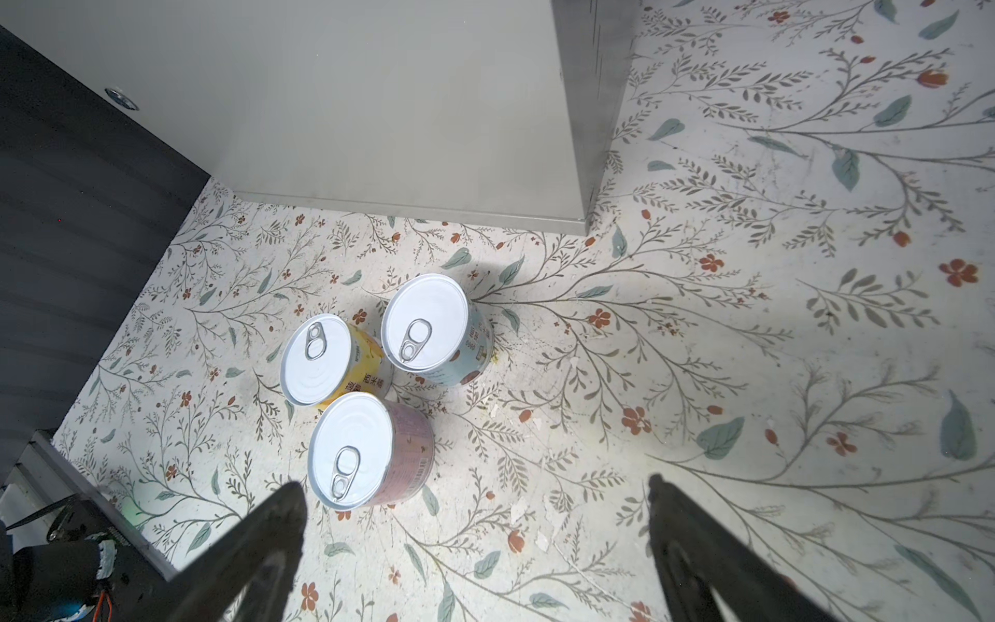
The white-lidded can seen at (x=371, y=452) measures 9.3 cm across.
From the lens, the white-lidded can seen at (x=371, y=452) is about 24.5 cm away.
